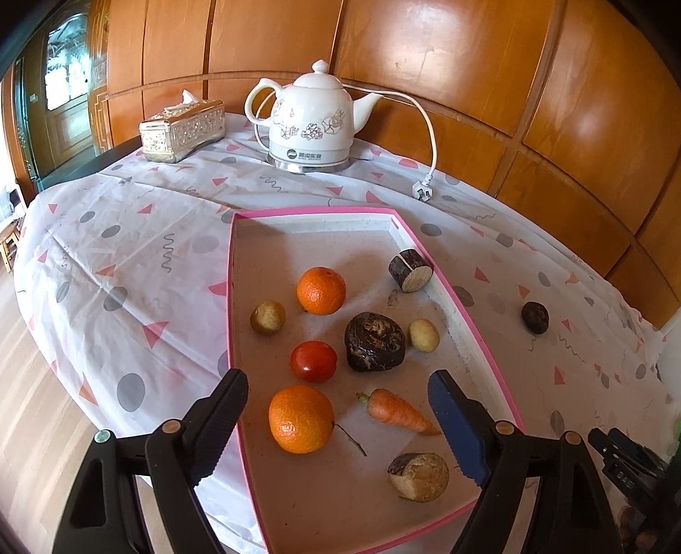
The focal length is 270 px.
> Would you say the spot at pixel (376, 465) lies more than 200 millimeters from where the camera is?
No
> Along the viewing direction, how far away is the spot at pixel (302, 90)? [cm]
~33.7 centimeters
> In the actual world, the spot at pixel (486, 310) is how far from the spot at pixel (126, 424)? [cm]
~35.4 centimeters
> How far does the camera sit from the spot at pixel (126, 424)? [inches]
~4.8 inches
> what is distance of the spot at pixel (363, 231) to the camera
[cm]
~30.7 centimeters
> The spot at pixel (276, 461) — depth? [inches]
~5.1 inches
